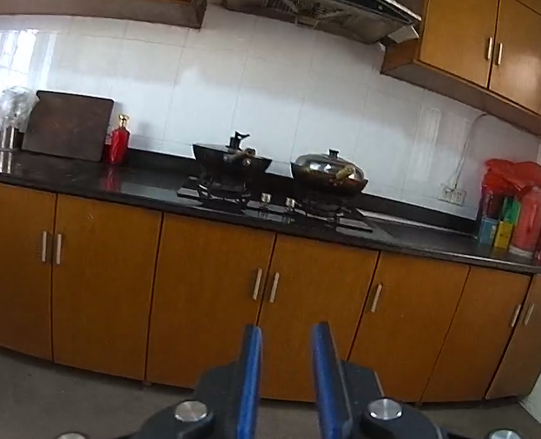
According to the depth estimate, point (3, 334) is 1.28 m from the camera.
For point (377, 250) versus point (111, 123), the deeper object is point (111, 123).
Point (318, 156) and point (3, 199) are 1.21 m apart.
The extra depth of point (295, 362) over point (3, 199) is 0.26 m.
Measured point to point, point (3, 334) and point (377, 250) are 1.50 m apart.
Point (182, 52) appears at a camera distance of 1.71 m.
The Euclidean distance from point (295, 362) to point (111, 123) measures 1.34 m.
